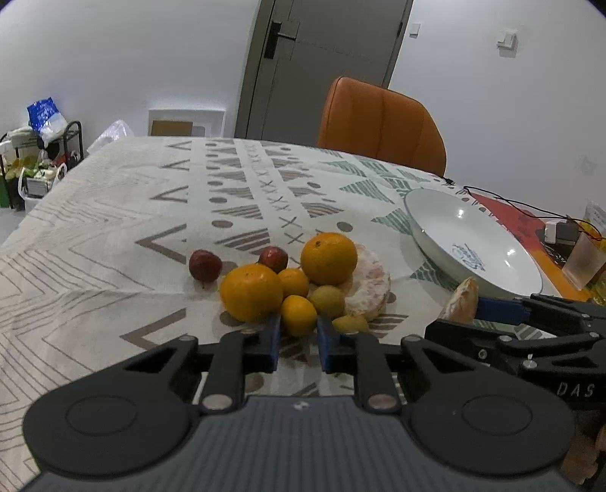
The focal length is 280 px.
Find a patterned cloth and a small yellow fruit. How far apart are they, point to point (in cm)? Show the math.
Patterned cloth: pixel (97, 284), depth: about 16.0 cm
Small yellow fruit: pixel (297, 313), depth: about 16.1 cm
Offset in the image plane: about 14.1 cm
Depth offset = 16.1 - 16.0 = 0.1 cm
Straight-line distance = sqrt(offset in the image plane^2 + depth offset^2) = sqrt(14.1^2 + 0.1^2) = 14.1 cm
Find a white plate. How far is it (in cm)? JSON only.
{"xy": [459, 238], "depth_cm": 33.7}
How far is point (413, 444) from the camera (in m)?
0.04
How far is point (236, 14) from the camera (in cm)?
107.5
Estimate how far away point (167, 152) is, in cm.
35.8
